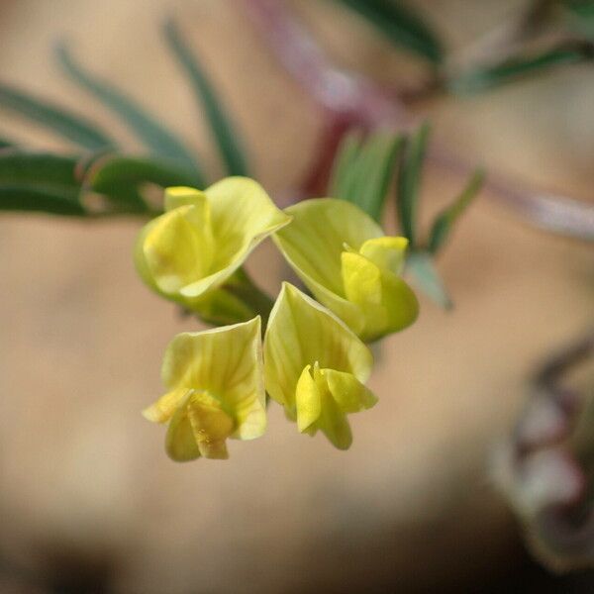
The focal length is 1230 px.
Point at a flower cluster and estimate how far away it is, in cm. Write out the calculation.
Location: (295, 324)
Edges: (194, 458), (329, 199)
Apparent span = √((329 − 194)² + (458 − 199)²) = 292 px
Physical span ≈ 1.5 cm
Distance from the camera = focal length × physical span / apparent span = 1230 × 1.5 / 292 = 6.3 cm
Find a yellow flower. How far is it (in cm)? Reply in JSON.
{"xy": [316, 367], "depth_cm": 6.1}
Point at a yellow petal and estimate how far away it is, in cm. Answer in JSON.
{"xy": [326, 249], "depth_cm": 6.5}
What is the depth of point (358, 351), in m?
0.062
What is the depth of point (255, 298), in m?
0.069
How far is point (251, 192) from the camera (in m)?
0.065
